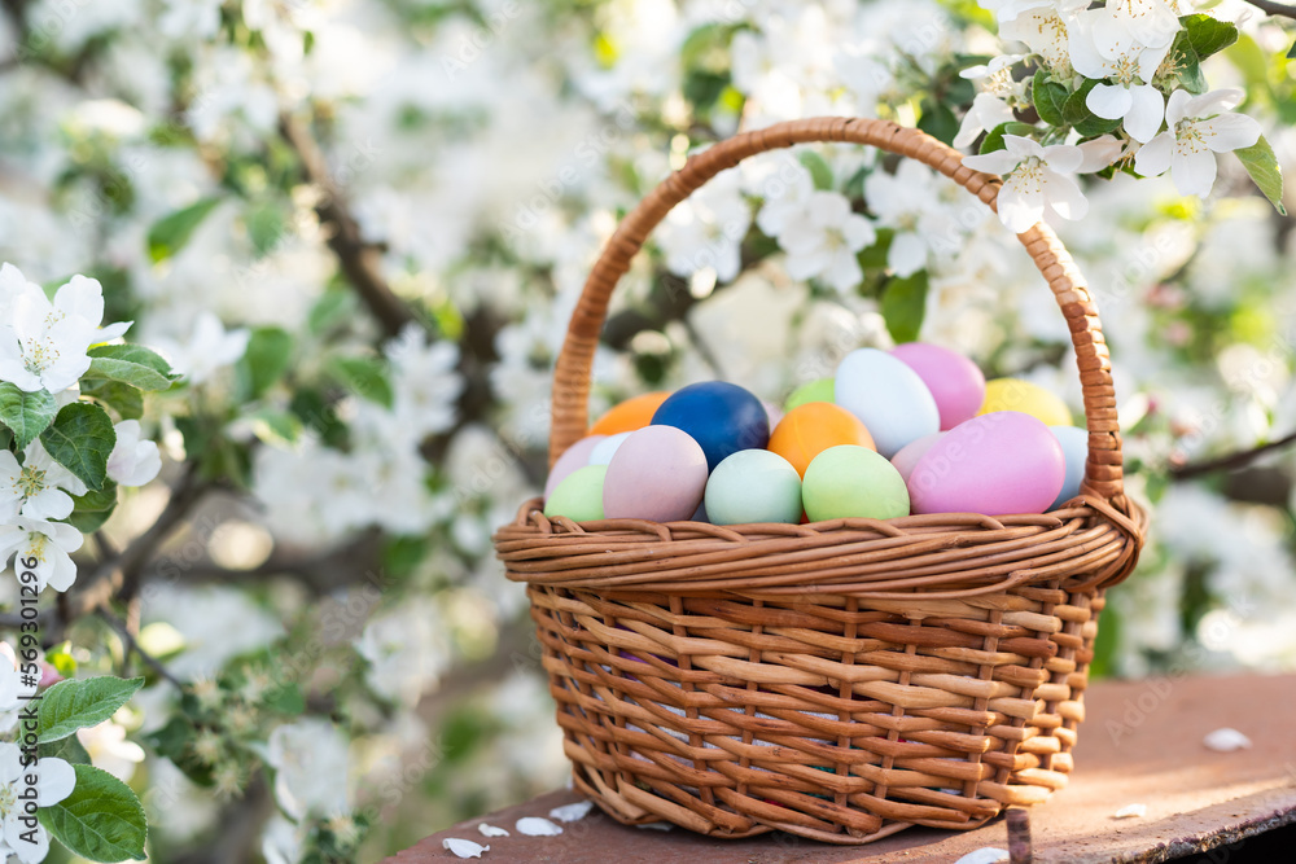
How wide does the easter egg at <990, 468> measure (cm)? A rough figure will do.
The easter egg at <990, 468>: about 4 centimetres.
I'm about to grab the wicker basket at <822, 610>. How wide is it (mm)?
253 millimetres
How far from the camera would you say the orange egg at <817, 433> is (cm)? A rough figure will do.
About 51 centimetres from the camera.
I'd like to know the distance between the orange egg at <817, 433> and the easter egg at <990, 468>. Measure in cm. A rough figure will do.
I'd say 7 centimetres.
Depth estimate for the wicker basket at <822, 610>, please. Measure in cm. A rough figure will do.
Estimated at 44 centimetres.
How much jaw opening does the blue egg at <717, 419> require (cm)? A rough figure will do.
About 5 centimetres.
